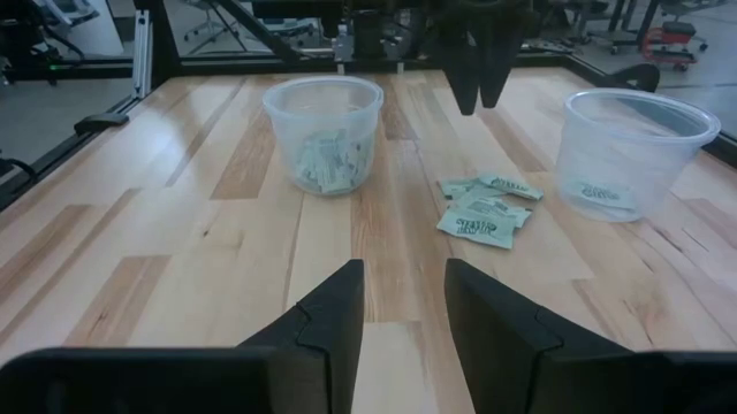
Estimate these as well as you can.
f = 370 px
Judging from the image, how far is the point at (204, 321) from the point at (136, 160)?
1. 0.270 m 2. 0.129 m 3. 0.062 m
1
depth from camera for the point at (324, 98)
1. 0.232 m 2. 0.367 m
2
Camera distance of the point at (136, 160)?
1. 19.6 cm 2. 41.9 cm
2
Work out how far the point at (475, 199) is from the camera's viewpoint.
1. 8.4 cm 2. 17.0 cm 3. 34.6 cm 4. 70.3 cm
3
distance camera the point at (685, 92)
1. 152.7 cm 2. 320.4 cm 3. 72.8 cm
2
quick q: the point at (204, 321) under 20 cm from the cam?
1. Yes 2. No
2
